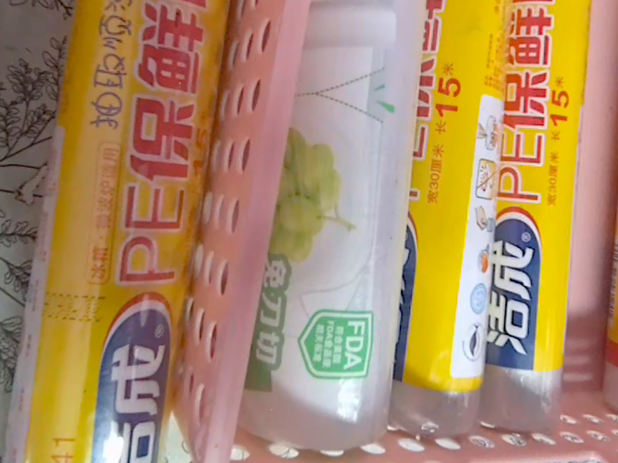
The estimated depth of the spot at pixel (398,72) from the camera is 174 millimetres.
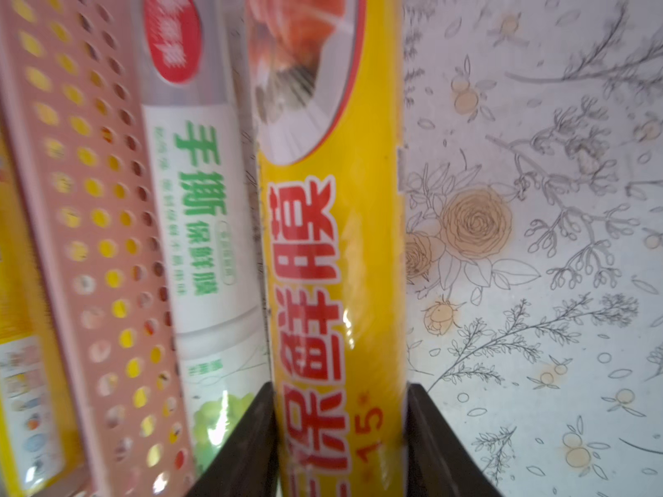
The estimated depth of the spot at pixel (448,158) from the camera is 163 millimetres.
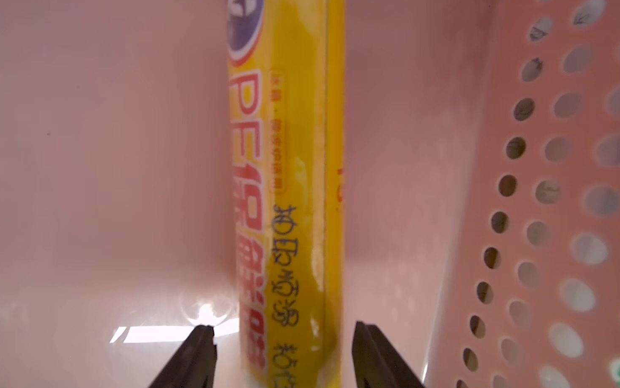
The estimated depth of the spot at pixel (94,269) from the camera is 109 millimetres.
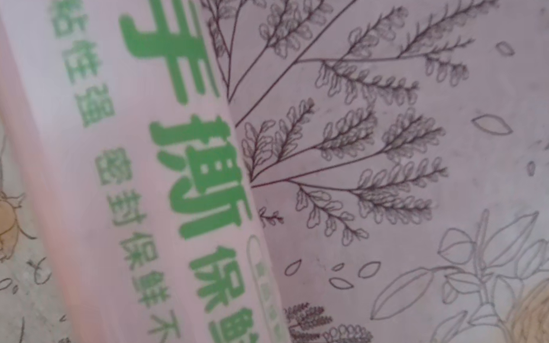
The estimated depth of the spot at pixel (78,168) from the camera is 73 millimetres.
